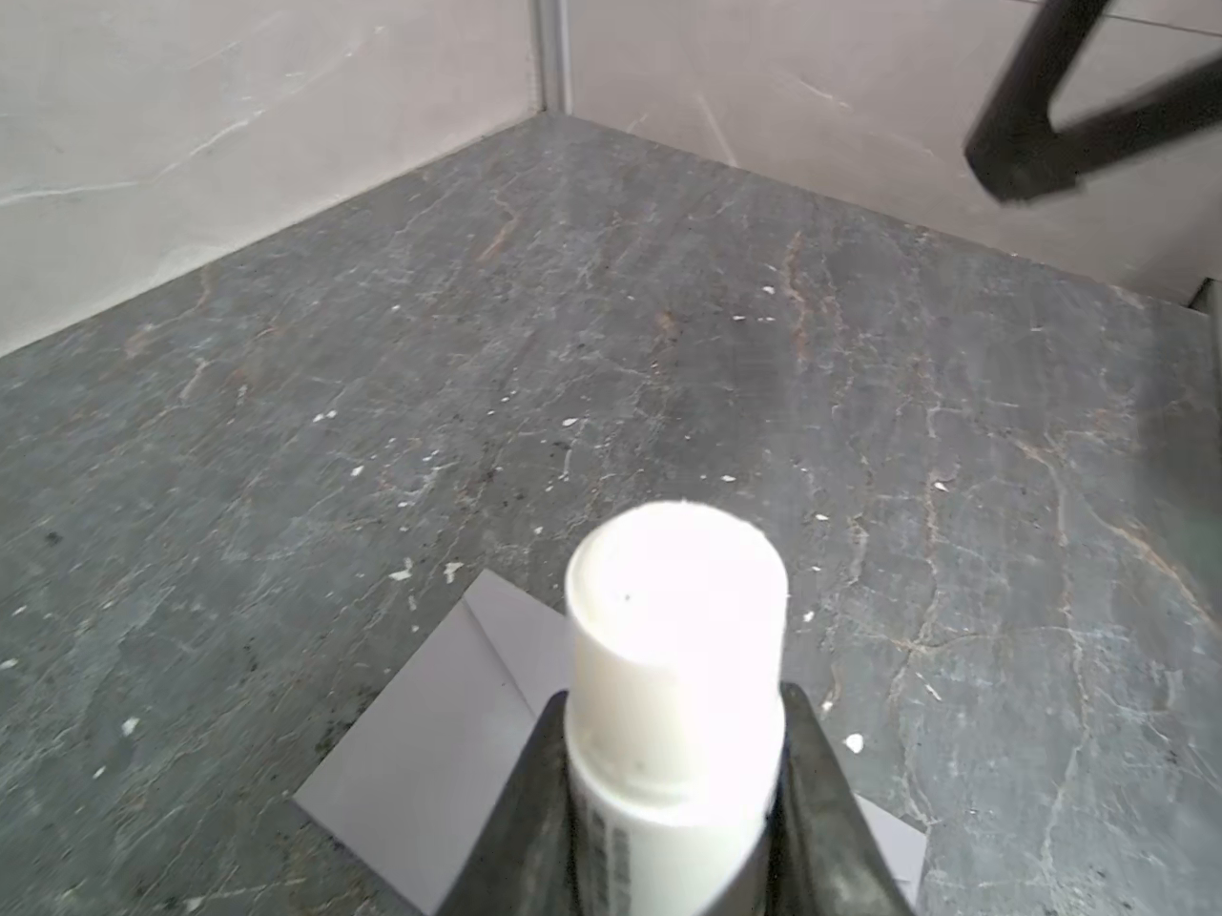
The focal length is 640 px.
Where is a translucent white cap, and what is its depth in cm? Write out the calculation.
Pixel: (674, 580)
Edge pixels: (573, 653), (780, 653)
Apparent size = 780 − 573 = 207 px
True size ≈ 2.0 cm
Distance = focal length × true size ÷ apparent size = 640 × 2.0 ÷ 207 = 6.2 cm
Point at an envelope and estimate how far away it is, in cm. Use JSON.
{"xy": [402, 791], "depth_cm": 25.0}
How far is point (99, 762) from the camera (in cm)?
25.3
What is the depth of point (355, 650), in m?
0.291
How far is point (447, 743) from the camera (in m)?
0.263
